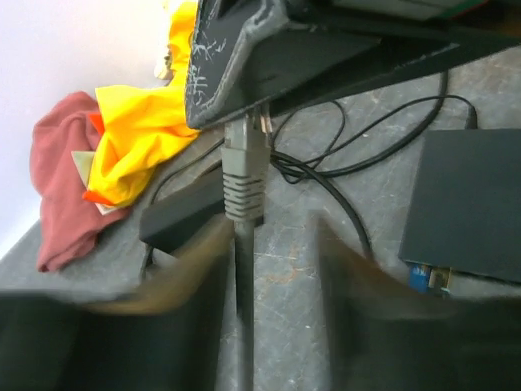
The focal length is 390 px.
> What's the sideways correction so the jaws line up with the grey boot at <242, 172>?
My estimate is 0.9 cm to the left.
> Please report the distance between the lens and the grey boot at <242, 172>.
Somewhere near 11.4 cm.
